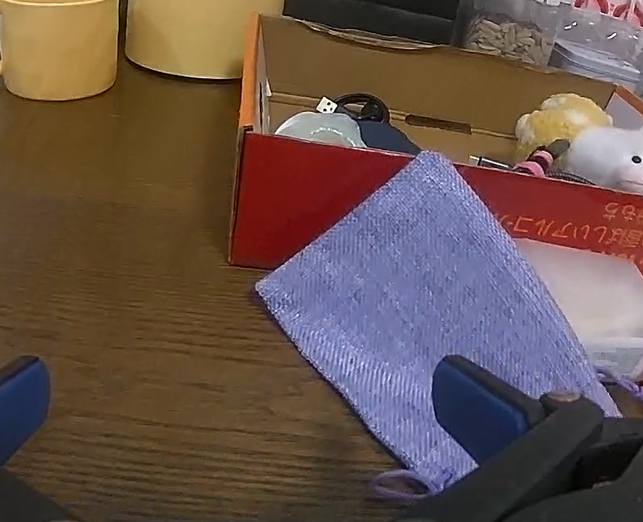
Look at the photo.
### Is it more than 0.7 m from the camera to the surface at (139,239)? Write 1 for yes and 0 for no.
0

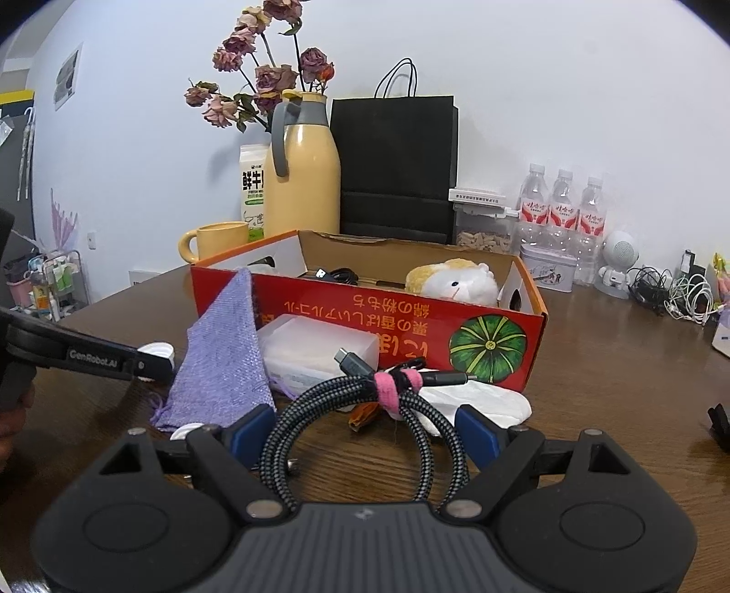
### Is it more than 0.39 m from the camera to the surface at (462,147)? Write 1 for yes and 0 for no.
1

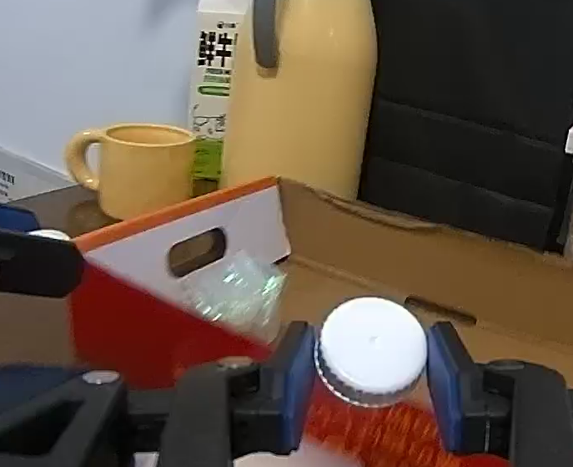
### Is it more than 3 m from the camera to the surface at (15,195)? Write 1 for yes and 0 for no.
0

